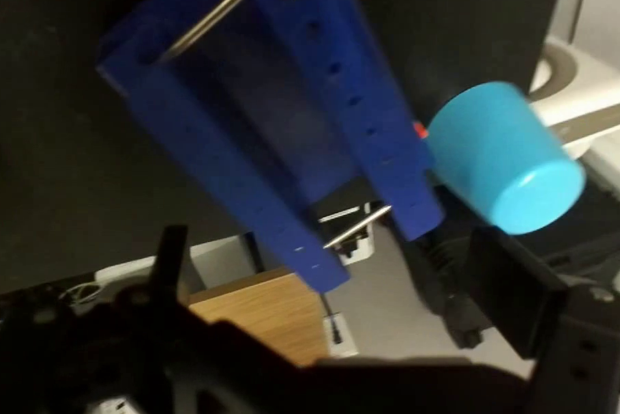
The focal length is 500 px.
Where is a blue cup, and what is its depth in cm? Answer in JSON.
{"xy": [505, 168], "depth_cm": 30.3}
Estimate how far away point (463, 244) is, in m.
1.171
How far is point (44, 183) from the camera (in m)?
0.324
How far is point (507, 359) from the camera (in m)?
1.410
